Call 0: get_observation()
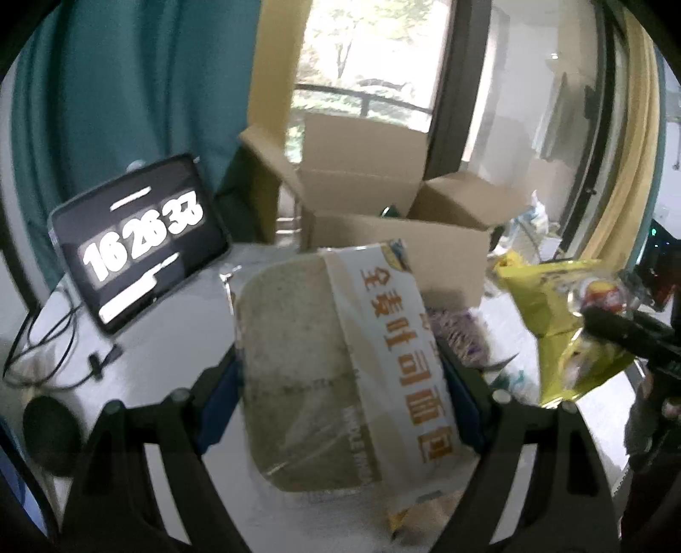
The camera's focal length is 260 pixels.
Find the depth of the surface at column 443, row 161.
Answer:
Relative to the camera, the surface at column 443, row 161 sits at a depth of 50.7 cm.
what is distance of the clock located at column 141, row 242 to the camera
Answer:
In camera coordinates, the clock located at column 141, row 242 has a depth of 27.0 cm.
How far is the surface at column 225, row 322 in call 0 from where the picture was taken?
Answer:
Relative to the camera, the surface at column 225, row 322 in call 0 sits at a depth of 30.1 cm.
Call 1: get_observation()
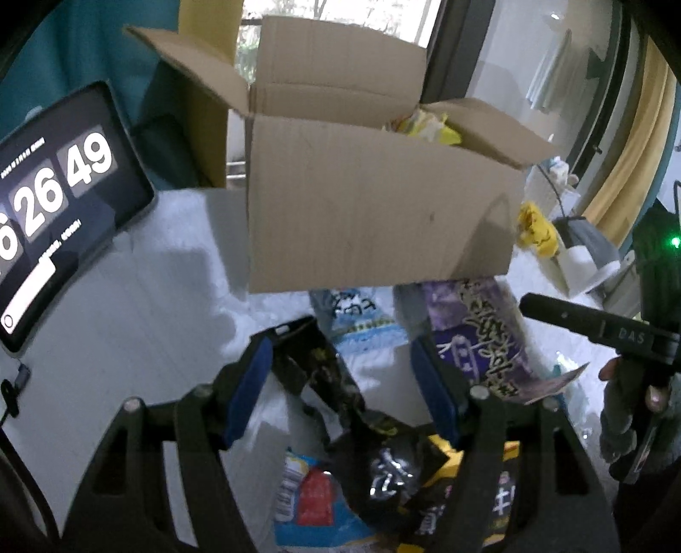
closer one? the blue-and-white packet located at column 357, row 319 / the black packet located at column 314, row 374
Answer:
Between the blue-and-white packet located at column 357, row 319 and the black packet located at column 314, row 374, the one closer to the camera is the black packet.
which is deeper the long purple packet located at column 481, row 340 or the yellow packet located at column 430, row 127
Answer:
Between the long purple packet located at column 481, row 340 and the yellow packet located at column 430, row 127, the object deeper in the scene is the yellow packet.
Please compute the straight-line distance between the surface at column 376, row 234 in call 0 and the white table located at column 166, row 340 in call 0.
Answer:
Going straight from the surface at column 376, row 234 in call 0 to the white table located at column 166, row 340 in call 0 covers 28.1 cm.
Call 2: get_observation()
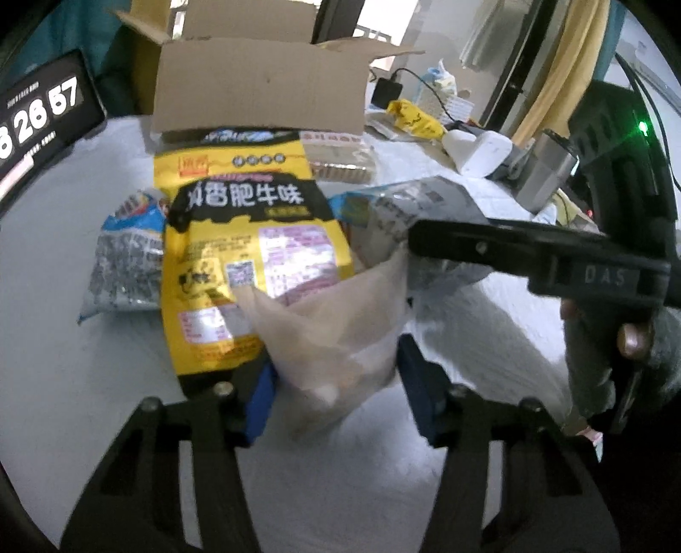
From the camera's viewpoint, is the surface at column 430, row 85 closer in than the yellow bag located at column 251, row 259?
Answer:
No.
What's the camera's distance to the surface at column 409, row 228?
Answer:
From the look of it, the surface at column 409, row 228 is 14.1 cm from the camera.
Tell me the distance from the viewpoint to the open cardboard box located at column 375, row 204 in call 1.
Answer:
The picture puts the open cardboard box located at column 375, row 204 in call 1 at a depth of 16.5 cm.
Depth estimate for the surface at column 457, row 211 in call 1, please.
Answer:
From the lens, the surface at column 457, row 211 in call 1 is about 19.1 cm away.
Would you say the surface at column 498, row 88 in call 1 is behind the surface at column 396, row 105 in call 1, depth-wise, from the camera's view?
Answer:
Yes.
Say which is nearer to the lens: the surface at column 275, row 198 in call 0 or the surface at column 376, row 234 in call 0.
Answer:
Between the surface at column 275, row 198 in call 0 and the surface at column 376, row 234 in call 0, the one closer to the camera is the surface at column 376, row 234 in call 0.
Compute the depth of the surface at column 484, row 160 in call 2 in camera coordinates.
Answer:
The surface at column 484, row 160 in call 2 is at a depth of 37.2 cm.
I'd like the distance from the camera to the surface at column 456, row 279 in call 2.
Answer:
In camera coordinates, the surface at column 456, row 279 in call 2 has a depth of 15.9 cm.
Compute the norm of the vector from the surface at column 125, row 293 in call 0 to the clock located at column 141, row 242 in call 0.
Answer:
In the real scene, the surface at column 125, row 293 in call 0 and the clock located at column 141, row 242 in call 0 are separated by 7.0 cm, point to point.
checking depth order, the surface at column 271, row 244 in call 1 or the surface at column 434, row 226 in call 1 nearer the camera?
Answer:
The surface at column 271, row 244 in call 1 and the surface at column 434, row 226 in call 1 differ in depth, and the closer of them is the surface at column 271, row 244 in call 1.
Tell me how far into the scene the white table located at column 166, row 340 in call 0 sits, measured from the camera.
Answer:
The white table located at column 166, row 340 in call 0 appears at a camera distance of 25.6 cm.
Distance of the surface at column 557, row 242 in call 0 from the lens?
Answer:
In camera coordinates, the surface at column 557, row 242 in call 0 has a depth of 46.9 cm.
